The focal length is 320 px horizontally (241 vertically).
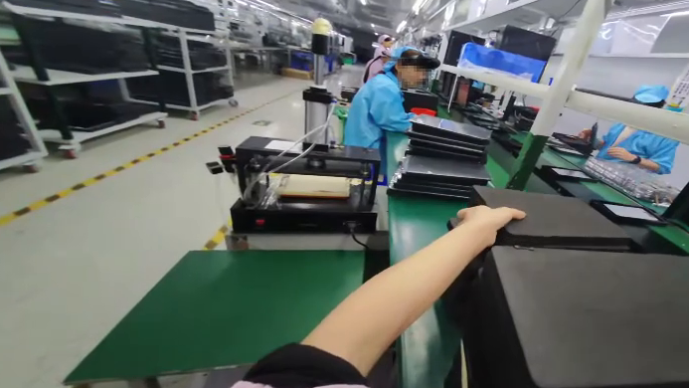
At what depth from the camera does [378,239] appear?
1.056 meters

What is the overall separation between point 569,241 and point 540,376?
0.908 ft

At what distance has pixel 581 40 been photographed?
1.766 ft

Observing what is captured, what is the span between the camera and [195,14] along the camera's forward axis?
328.5 cm

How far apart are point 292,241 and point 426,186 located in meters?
0.467

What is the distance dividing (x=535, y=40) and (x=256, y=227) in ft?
7.089

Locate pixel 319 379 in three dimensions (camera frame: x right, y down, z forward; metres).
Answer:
(-0.012, 0.138, 0.200)

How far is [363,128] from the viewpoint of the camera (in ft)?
5.710

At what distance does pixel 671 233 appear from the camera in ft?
2.486

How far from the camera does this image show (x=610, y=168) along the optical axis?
123.3 cm

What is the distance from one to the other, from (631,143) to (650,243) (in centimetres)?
136.1

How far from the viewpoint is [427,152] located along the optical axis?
1.001m

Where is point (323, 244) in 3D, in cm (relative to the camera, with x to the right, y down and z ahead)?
(-5.8, 20.8, 111.3)

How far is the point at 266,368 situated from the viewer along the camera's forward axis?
0.224m

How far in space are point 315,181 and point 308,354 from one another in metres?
0.898

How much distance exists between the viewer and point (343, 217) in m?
1.039

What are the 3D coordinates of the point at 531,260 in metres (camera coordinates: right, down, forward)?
(0.157, 0.081, 0.246)

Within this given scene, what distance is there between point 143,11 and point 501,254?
3.507 meters
